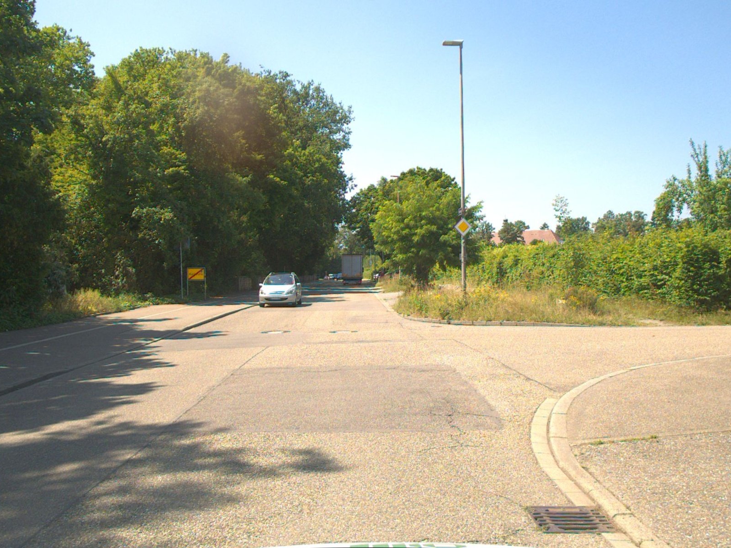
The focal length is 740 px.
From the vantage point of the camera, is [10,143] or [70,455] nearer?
[70,455]

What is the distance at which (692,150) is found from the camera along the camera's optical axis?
29194 millimetres

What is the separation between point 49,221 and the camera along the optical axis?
2129 cm

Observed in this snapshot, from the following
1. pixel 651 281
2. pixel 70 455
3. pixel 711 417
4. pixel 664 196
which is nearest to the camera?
pixel 70 455

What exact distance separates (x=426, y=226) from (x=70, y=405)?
32.5 m

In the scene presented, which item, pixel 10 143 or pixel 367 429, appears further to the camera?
pixel 10 143

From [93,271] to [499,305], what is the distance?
82.3 feet

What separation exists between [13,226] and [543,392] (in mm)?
16849

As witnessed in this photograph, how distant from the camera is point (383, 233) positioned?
138 ft

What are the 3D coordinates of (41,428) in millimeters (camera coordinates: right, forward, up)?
(-3457, 7890, -1571)

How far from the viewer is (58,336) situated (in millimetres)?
19372

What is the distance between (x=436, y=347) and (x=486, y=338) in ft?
7.60

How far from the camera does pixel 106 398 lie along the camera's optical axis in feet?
31.8

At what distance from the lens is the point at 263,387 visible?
31.5ft

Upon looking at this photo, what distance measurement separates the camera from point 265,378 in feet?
34.4

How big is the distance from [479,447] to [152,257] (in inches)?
1329

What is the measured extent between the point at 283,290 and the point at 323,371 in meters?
23.8

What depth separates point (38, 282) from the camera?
73.3ft

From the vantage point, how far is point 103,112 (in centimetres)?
4301

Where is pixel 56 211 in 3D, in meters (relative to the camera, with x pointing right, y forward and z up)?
(-9.04, 21.66, 1.74)

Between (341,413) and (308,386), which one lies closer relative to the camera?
(341,413)

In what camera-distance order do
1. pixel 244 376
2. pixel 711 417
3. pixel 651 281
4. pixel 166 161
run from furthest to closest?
pixel 166 161 > pixel 651 281 > pixel 244 376 > pixel 711 417

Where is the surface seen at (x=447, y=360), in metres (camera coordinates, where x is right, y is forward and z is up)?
(1.34, 12.03, -1.35)
